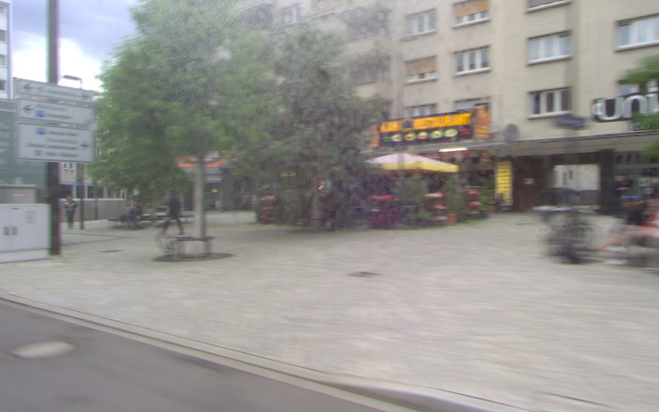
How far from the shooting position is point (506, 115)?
964 inches

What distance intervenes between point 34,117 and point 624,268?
14278 millimetres

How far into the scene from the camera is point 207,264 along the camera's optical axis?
10757mm

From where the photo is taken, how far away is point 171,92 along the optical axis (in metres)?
10.9

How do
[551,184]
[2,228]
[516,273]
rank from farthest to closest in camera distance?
[551,184], [2,228], [516,273]

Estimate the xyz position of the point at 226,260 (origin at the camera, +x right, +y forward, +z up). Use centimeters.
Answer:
(-240, 1131, -124)

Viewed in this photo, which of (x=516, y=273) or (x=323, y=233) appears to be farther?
(x=323, y=233)

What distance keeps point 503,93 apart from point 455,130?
3.53 meters

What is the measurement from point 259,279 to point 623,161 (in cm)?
2504

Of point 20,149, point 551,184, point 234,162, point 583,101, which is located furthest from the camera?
point 551,184

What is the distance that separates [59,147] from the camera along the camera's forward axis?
519 inches

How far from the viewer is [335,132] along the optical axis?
1666 centimetres

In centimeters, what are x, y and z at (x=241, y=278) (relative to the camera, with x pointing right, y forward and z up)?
(-159, 876, -128)

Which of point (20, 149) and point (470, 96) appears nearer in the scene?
point (20, 149)

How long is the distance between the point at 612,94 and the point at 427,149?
10204 millimetres

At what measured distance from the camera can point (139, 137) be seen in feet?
36.7

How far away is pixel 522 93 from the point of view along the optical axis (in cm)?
2394

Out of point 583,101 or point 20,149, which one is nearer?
point 20,149

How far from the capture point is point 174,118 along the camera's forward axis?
10.6 metres

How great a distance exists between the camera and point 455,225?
60.2 feet

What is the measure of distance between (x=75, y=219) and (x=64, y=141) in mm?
12877

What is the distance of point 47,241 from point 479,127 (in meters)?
19.1

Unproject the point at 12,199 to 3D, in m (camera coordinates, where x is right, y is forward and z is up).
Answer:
(-9.08, 14.33, 0.19)
